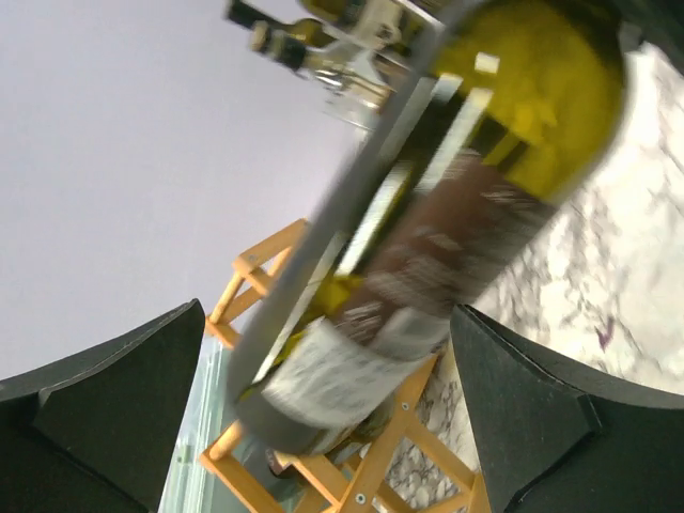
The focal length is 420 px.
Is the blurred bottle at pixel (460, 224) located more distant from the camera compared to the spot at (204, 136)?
No.
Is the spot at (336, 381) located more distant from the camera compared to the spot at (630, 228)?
No.
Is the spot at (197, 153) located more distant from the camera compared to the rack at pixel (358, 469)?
Yes.
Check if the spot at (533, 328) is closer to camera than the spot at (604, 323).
No.
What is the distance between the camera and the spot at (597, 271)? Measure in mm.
355 mm.
